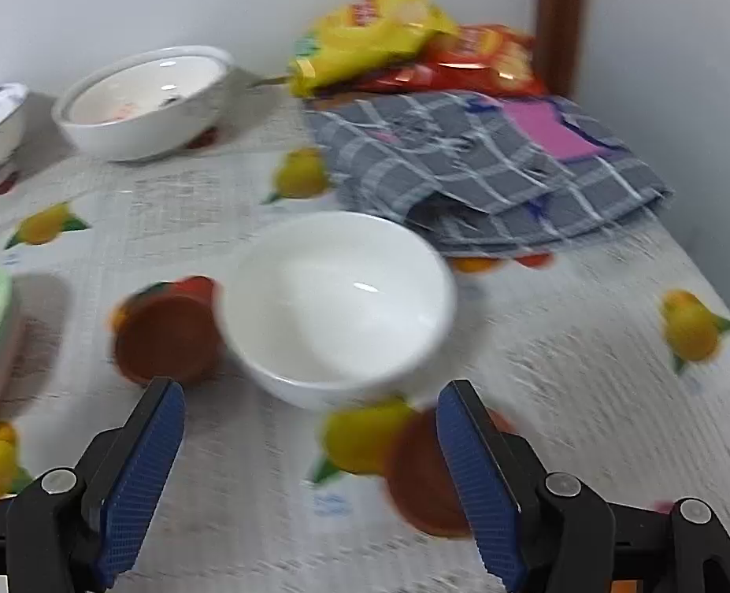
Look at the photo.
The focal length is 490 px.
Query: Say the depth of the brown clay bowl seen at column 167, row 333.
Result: Roughly 28.2 cm.
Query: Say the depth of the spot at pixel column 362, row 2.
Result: Roughly 46.4 cm.
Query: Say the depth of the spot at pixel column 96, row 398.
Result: Roughly 27.2 cm.
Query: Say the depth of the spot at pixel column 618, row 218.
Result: Roughly 34.7 cm.
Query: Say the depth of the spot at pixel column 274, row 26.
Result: Roughly 52.7 cm.
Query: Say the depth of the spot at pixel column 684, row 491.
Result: Roughly 22.7 cm.
